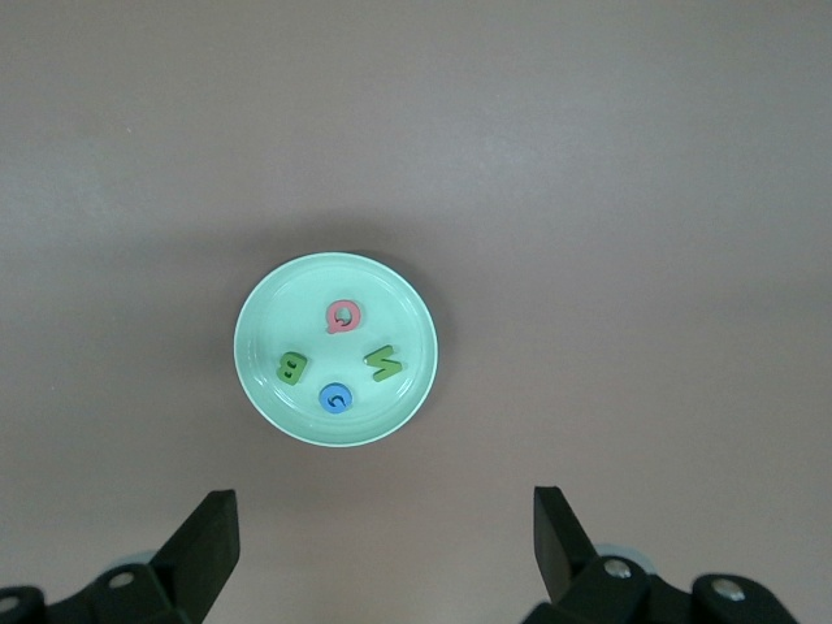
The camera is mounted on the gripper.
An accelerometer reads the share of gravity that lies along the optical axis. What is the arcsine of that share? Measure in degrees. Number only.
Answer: 77
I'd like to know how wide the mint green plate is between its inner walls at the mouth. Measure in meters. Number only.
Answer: 0.188
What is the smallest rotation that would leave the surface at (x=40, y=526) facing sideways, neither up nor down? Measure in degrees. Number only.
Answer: 90
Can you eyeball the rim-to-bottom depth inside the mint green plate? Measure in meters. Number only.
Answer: 0.022
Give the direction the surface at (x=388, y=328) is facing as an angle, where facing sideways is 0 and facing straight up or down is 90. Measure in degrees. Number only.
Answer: 89
